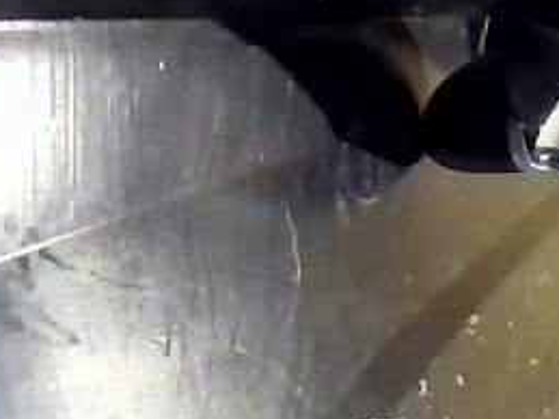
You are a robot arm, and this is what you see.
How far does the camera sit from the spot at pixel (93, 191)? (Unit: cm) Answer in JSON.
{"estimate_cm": 5.8}

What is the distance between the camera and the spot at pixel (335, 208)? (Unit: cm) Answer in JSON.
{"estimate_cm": 8.7}

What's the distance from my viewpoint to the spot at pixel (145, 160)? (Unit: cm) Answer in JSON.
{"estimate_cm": 6.2}

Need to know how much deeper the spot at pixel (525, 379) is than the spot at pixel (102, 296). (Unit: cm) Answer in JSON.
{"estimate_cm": 4.5}

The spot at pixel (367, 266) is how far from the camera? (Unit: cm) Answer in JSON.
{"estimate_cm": 9.1}

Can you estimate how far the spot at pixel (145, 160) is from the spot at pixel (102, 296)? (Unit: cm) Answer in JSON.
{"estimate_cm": 1.4}

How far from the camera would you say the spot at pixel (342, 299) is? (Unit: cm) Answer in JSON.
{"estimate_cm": 8.8}

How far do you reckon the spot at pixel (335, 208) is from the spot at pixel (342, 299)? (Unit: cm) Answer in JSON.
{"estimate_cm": 1.2}

